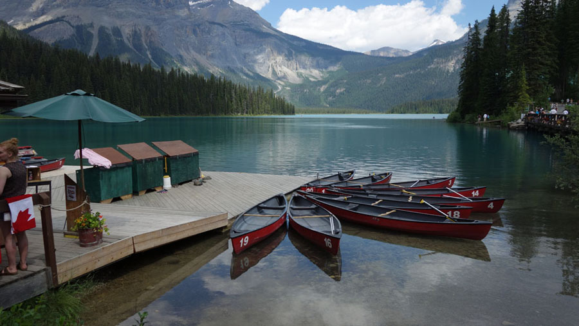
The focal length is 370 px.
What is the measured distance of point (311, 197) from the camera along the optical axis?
625 inches

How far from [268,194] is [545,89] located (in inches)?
3113

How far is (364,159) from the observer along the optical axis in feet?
128

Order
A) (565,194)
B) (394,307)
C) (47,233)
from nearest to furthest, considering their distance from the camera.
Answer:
(47,233) < (394,307) < (565,194)

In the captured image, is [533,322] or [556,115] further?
[556,115]

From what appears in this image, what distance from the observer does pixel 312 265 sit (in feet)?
36.1

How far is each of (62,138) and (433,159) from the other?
182ft

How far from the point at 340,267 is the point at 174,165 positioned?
10151 millimetres

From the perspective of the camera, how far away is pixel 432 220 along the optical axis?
45.0 ft

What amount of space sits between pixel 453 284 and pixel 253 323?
216 inches

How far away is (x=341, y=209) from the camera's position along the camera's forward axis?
14891 mm

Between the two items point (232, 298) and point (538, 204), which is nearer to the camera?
point (232, 298)

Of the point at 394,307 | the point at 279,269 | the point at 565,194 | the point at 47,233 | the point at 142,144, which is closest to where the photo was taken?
the point at 47,233

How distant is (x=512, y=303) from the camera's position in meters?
8.73

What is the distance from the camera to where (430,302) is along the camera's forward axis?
28.5ft

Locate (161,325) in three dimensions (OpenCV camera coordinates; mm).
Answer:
(-2615, 3316, 7520)

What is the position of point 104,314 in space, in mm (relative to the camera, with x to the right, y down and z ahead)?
(-3927, 3210, 7836)

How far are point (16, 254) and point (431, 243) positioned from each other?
11.9 metres

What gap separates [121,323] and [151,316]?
58 centimetres

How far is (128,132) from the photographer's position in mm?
76812

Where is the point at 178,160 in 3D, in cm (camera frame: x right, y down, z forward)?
(-538, -12, 1791)

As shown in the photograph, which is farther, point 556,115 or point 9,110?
point 556,115

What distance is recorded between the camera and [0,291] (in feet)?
20.4
